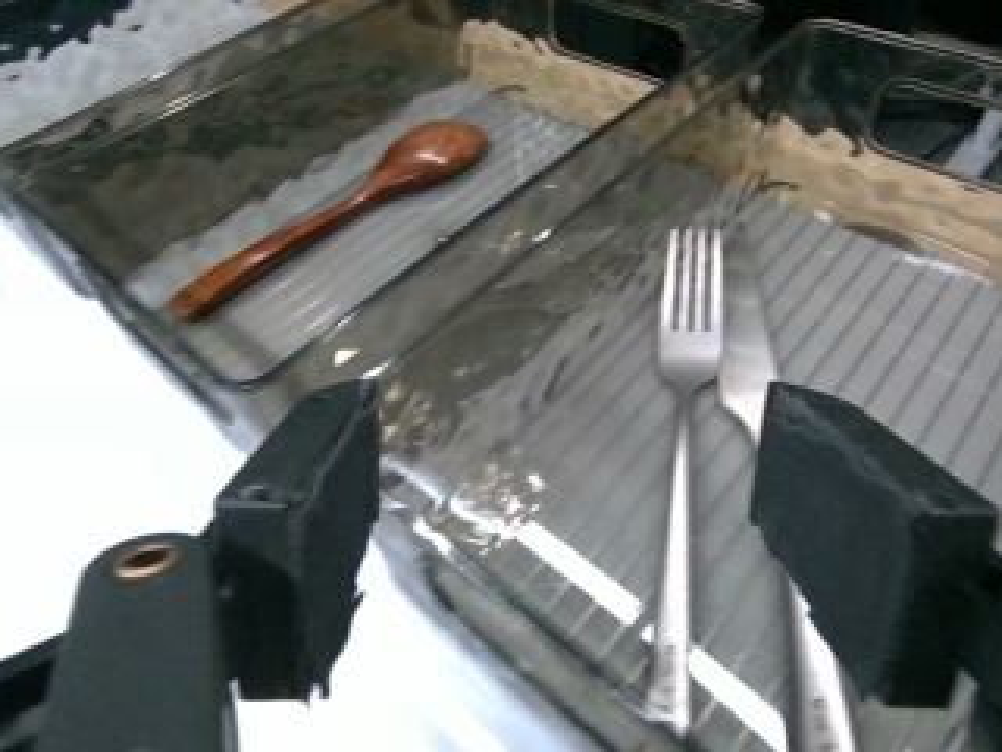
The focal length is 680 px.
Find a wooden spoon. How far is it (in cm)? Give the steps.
Pixel: (342, 211)
Edges: (177, 296), (478, 128)
Apparent size = sqrt((478 - 177)**2 + (296 - 128)**2) = 345 px
Real size ~ 16.9 cm
Distance from the camera = focal length * real size / apparent size = 680 * 16.9 / 345 = 33.3 cm
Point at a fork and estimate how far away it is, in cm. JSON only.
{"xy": [684, 471], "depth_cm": 22.5}
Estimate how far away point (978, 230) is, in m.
0.270
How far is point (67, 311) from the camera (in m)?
0.311
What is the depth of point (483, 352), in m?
0.211
